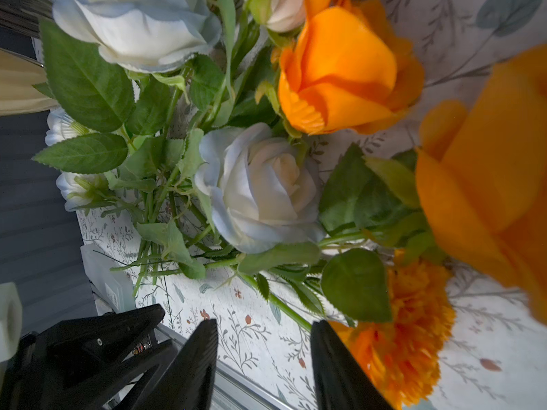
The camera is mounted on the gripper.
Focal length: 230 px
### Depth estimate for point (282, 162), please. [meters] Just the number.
0.115

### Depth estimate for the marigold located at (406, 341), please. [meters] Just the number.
0.106

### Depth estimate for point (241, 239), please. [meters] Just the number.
0.116

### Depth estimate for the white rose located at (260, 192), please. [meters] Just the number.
0.112

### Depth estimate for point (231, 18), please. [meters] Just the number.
0.113

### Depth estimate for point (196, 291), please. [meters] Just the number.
0.284

